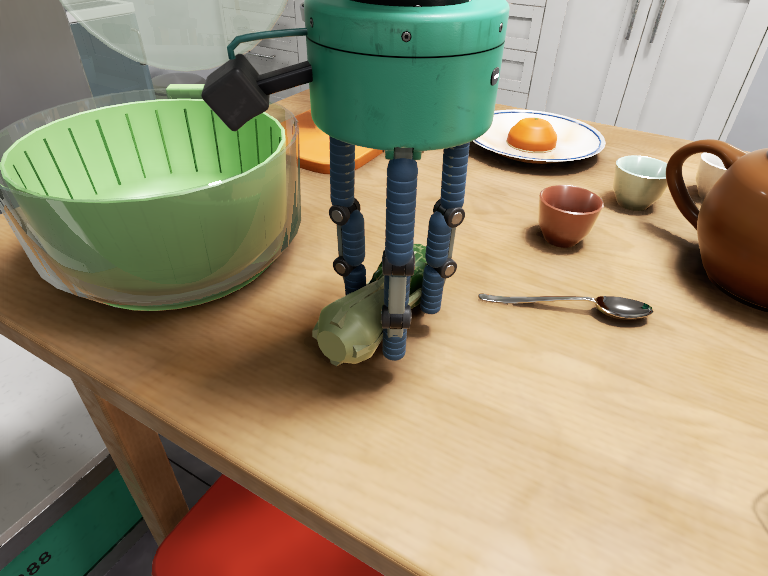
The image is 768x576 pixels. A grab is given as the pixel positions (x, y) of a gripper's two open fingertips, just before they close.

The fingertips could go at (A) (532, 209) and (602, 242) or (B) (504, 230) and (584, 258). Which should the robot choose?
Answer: A

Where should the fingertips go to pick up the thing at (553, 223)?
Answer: [[523, 217], [606, 235]]

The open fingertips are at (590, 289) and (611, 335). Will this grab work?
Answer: Yes

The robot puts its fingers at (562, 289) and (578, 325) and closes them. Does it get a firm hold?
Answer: Yes

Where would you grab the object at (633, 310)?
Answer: [[571, 291], [590, 330]]

